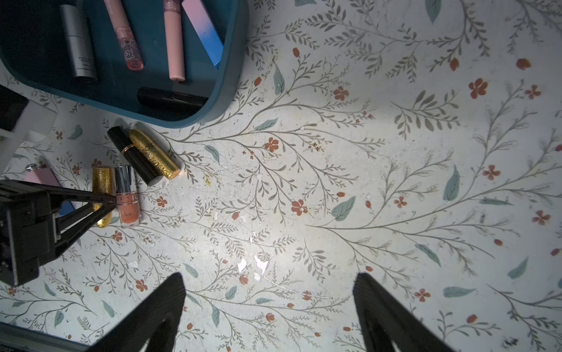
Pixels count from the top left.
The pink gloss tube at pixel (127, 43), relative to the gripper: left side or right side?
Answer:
From what I can see, left.
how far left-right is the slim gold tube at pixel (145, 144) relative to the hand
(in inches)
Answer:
Maybe 6 in left.
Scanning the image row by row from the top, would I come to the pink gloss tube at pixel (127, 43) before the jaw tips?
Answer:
Yes.
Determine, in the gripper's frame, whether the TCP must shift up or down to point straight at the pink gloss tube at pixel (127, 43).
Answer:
Move up.
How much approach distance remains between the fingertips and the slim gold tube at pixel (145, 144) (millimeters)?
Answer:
Still 161 mm.
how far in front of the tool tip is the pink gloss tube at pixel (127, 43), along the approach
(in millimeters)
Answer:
Still 196 mm.
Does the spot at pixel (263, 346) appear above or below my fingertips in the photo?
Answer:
The spot at pixel (263, 346) appears below the fingertips in the photo.
